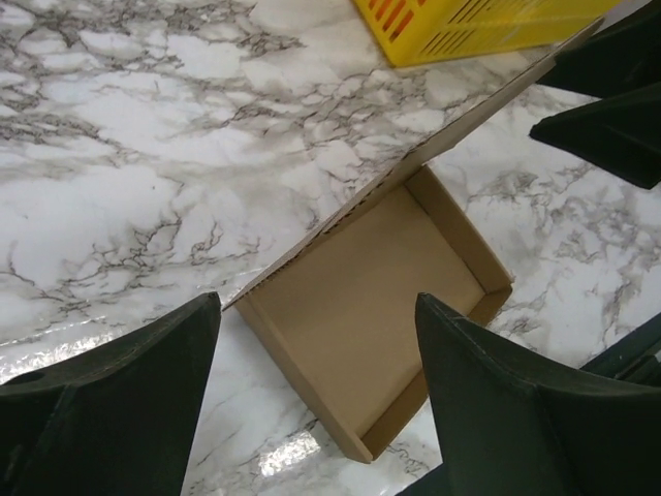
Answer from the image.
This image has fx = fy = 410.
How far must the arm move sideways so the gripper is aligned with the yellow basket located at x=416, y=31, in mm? 84mm right
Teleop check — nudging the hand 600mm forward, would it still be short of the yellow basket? No
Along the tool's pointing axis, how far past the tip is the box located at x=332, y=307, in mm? Approx. 81mm
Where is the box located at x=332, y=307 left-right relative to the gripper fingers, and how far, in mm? 6mm right
